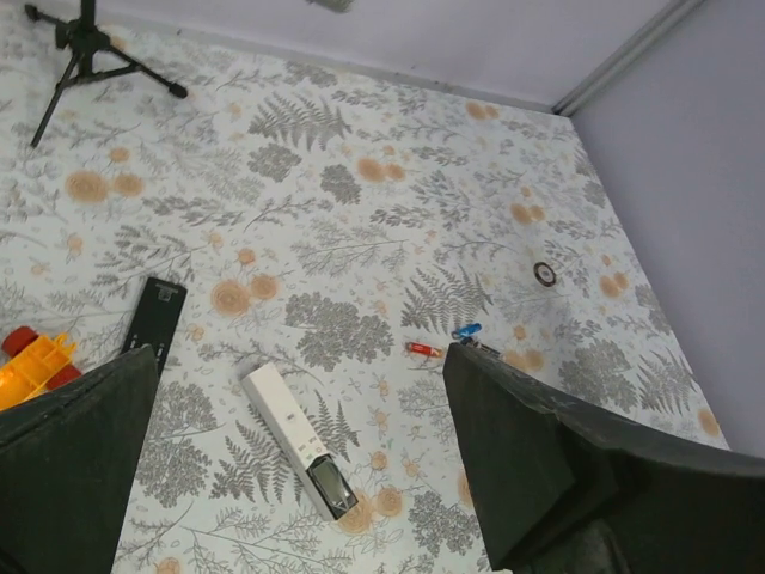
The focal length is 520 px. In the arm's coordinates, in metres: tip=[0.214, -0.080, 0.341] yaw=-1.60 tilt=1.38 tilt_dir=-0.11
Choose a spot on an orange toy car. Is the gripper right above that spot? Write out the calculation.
Orange toy car: pixel (40, 370)
Going straight down, the gripper lands at: (144, 492)
Error right in the picture ≈ -0.096 m
Error up in the picture ≈ 0.083 m
Picture right, in the arm's axes = (cos(yaw), sin(yaw)) = (cos(-1.60), sin(-1.60)) = (-0.029, -1.000)
Picture up, in the arm's axes = (-sin(yaw), cos(yaw)) = (1.000, -0.029)
Move = error right × picture right + error up × picture up = -0.096 × (-0.029, -1.000) + 0.083 × (1.000, -0.029) = (0.086, 0.094) m
New position = tip + move = (0.214, -0.080) + (0.086, 0.094) = (0.300, 0.014) m
Length of the move = √(0.086² + 0.094²) = 0.127 m
Lined up (within 0.02 m)? 0.127 ≥ 0.02, so no
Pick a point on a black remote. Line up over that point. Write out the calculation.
Black remote: pixel (163, 295)
Going straight down, the gripper lands at: (144, 492)
Error right in the picture ≈ -0.010 m, ignoring height (the point only appears right of the landing spot because of the viewpoint)
Error up in the picture ≈ 0.172 m
Picture right, in the arm's axes = (cos(yaw), sin(yaw)) = (cos(-1.60), sin(-1.60)) = (-0.029, -1.000)
Picture up, in the arm's axes = (-sin(yaw), cos(yaw)) = (1.000, -0.029)
Move = error right × picture right + error up × picture up = -0.010 × (-0.029, -1.000) + 0.172 × (1.000, -0.029) = (0.172, 0.005) m
New position = tip + move = (0.214, -0.080) + (0.172, 0.005) = (0.386, -0.075) m
Length of the move = √(0.172² + 0.005²) = 0.172 m
Lined up to begin with (within 0.02 m)? 0.172 ≥ 0.02, so no
